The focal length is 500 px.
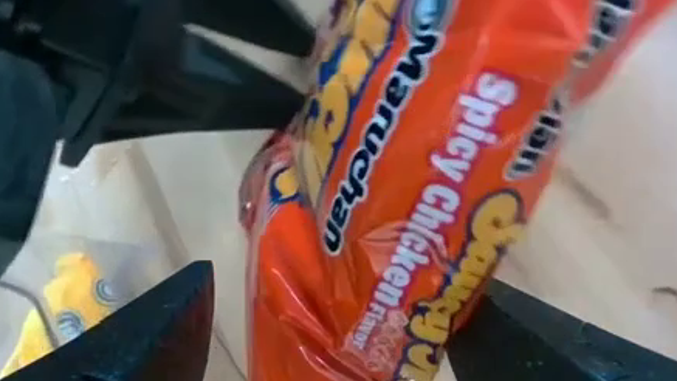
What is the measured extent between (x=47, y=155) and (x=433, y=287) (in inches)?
3.36

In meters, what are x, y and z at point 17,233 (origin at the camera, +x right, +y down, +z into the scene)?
(-0.069, 0.009, 0.101)

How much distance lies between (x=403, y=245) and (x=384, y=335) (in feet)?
0.057

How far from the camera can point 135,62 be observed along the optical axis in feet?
0.428

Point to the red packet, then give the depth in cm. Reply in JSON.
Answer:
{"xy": [446, 172], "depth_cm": 8.1}

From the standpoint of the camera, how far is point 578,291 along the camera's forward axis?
13.7 cm

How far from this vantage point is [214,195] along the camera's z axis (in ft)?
0.703

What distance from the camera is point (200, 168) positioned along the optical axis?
0.221 metres

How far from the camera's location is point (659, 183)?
0.427ft

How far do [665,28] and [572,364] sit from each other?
10.4 cm

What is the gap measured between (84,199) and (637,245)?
0.848 ft

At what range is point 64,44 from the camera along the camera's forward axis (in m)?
0.125

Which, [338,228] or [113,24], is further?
[113,24]

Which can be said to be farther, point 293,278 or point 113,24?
point 113,24

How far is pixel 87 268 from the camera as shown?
216 mm

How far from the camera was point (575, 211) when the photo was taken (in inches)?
5.49

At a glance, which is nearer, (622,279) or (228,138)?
(622,279)

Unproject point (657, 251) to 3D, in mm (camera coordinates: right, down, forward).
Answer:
(77, 15, 129)
